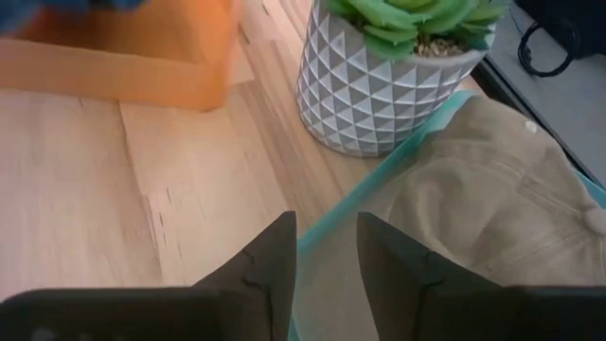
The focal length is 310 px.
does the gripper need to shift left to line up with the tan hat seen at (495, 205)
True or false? False
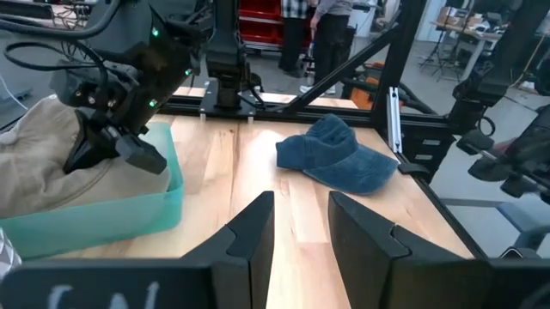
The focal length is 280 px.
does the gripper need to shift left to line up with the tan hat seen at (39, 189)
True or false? True
